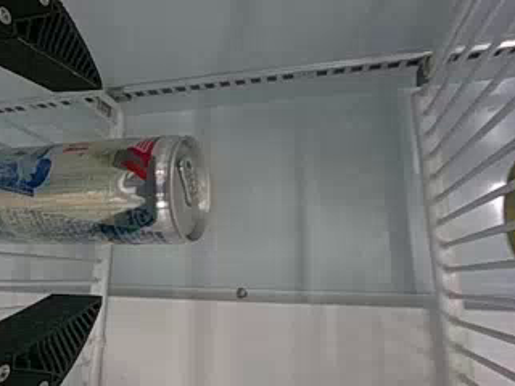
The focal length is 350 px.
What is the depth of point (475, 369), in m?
0.233
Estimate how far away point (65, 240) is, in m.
0.172
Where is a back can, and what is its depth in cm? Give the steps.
Location: (118, 192)
Endpoints: (74, 143), (74, 242)
Size in pixels = 242 - 143 = 99 px
Actual size: about 4.7 cm
Depth = focal length * actual size / size in pixels = 350 * 4.7 / 99 = 16.6 cm
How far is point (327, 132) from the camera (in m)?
0.317
